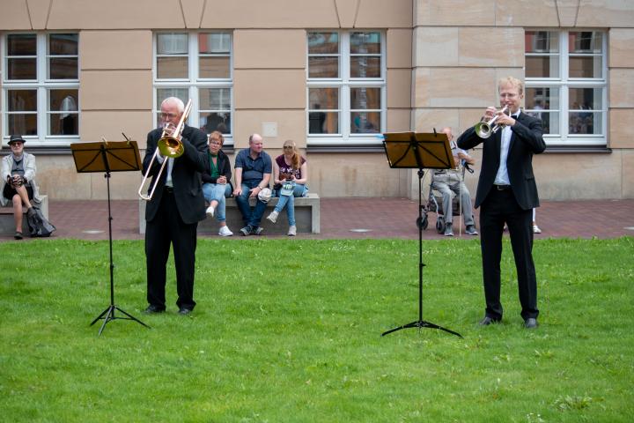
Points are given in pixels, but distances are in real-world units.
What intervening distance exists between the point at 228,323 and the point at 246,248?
15.5 ft

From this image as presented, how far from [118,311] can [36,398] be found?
10.2ft

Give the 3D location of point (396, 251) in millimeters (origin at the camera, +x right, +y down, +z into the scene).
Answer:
(1007, 506, 14359)

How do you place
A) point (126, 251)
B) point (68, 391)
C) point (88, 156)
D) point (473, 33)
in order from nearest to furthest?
point (68, 391)
point (88, 156)
point (126, 251)
point (473, 33)

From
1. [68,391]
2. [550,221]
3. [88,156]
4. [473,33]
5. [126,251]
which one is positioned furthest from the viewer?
[473,33]

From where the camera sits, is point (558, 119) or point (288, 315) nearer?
point (288, 315)

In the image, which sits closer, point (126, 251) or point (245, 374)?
point (245, 374)

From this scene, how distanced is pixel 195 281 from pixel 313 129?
10.6m

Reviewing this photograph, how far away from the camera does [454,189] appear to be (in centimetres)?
1661

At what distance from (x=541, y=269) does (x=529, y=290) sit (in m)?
3.35

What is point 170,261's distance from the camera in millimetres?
13562

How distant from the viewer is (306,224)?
55.2ft

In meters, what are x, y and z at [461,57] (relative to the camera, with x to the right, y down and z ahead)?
(2.73, -2.90, 21.42)

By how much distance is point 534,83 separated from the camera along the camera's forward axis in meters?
22.3

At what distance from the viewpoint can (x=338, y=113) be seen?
73.5ft

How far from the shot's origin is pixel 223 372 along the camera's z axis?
8.06 meters

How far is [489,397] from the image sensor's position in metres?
7.30

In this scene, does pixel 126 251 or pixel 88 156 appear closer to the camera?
pixel 88 156

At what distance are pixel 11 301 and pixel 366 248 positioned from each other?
5135 millimetres

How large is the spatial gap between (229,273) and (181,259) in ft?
8.08

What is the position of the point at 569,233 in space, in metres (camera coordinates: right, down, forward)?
(3.68, 0.31, 16.58)

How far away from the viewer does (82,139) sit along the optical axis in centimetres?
2191

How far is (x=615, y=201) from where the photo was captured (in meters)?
21.5
